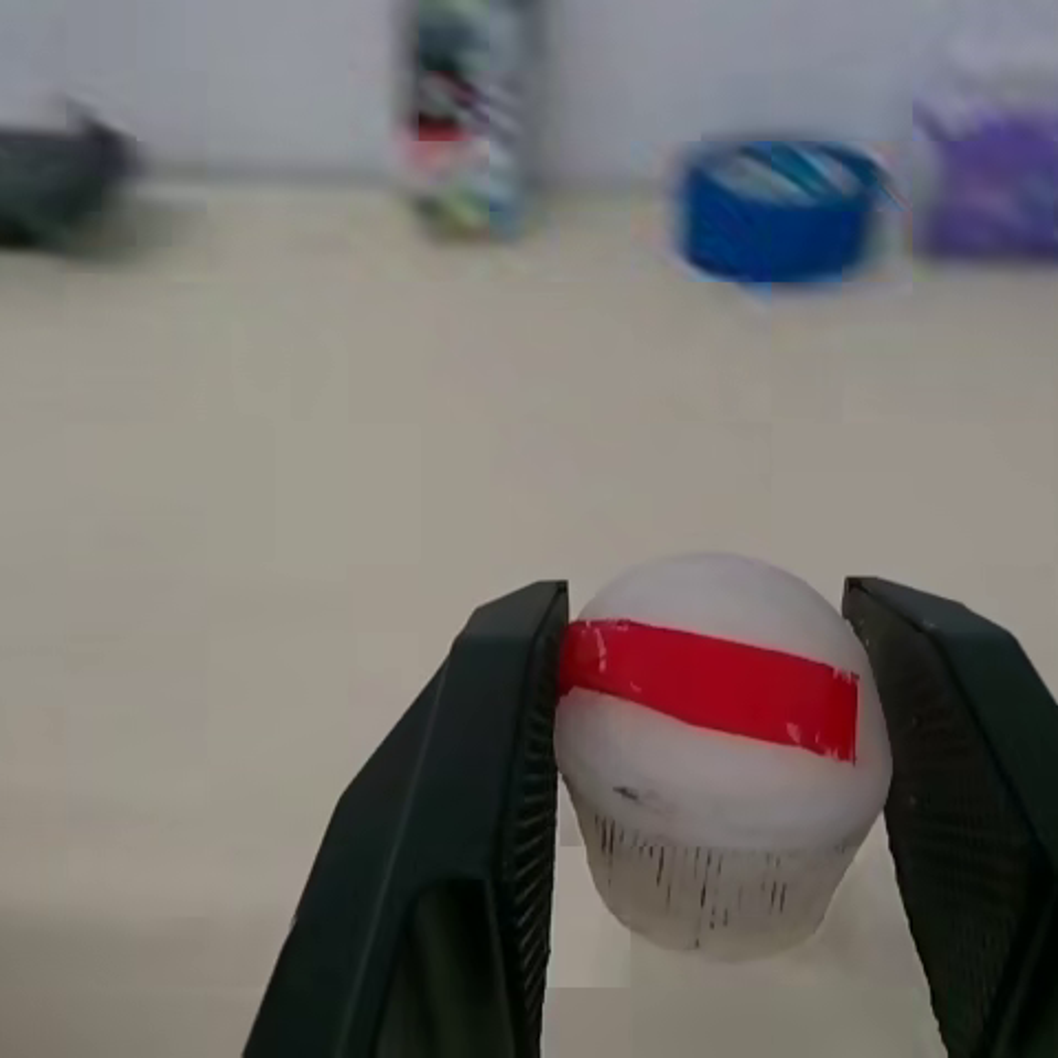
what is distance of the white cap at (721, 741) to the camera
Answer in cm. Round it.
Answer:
Approximately 7 centimeters.
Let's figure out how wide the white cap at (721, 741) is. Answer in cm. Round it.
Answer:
Roughly 3 centimeters.
